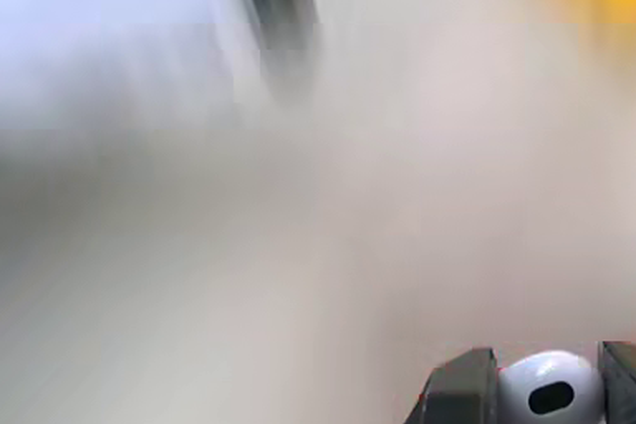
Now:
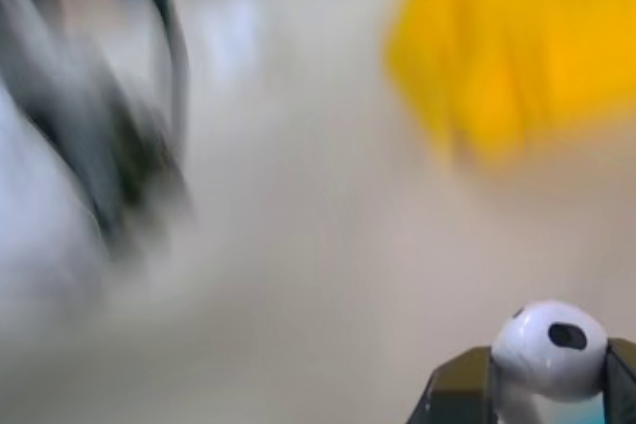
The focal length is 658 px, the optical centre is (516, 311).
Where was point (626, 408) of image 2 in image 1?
on the gripper
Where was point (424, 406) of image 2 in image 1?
on the gripper
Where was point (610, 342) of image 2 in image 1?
on the gripper
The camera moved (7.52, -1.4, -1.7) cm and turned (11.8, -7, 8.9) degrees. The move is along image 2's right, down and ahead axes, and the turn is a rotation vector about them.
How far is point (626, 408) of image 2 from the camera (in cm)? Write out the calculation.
Match in image 1: it moves with the camera, so can't triangulate
Depth ≈ 8.0 cm
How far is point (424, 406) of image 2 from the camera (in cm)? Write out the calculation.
Match in image 1: it moves with the camera, so can't triangulate
Depth ≈ 7.5 cm
